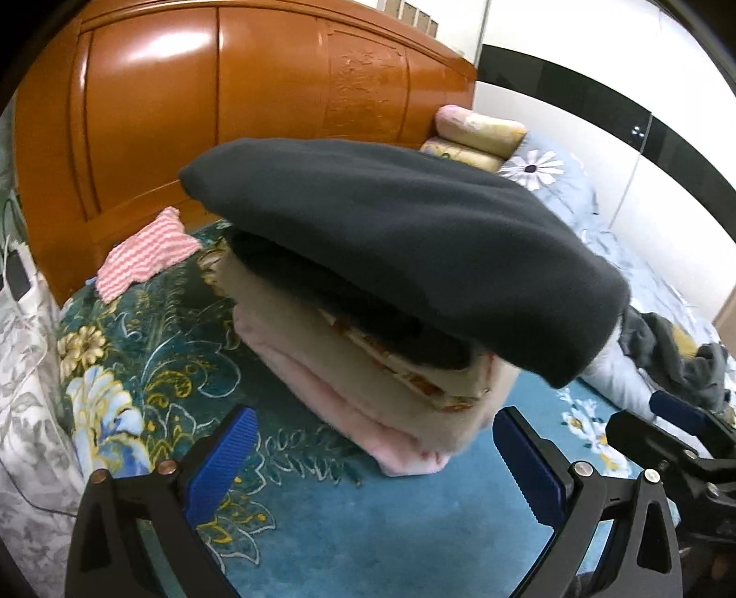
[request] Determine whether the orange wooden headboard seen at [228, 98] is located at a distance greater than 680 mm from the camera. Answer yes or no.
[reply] no
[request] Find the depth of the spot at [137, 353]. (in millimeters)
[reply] approx. 264 mm
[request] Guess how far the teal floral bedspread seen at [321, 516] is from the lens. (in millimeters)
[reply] approx. 186 mm
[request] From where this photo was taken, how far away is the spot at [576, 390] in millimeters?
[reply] approx. 339 mm
